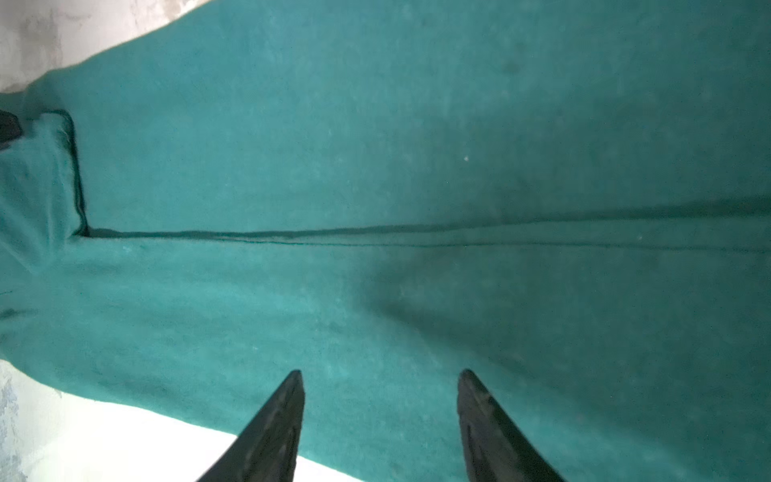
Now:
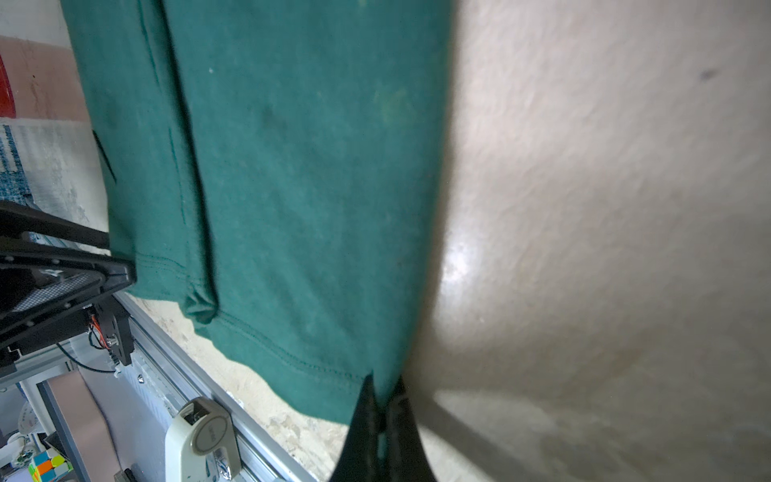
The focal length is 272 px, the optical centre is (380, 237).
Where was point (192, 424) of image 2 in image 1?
out of view
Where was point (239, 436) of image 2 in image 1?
out of view
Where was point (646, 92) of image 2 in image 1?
out of view
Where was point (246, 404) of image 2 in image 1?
out of view
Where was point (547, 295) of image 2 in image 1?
out of view
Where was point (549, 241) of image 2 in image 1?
out of view
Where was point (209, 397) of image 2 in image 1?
out of view
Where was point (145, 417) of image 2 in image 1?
out of view
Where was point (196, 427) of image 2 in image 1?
out of view
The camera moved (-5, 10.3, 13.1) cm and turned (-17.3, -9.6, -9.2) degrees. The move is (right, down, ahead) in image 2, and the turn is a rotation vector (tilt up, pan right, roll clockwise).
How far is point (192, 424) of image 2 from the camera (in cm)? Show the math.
In image 1: out of view, so can't triangulate
Estimated depth: about 17.9 cm
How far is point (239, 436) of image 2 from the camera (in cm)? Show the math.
In image 1: out of view, so can't triangulate
Estimated depth: about 19.5 cm
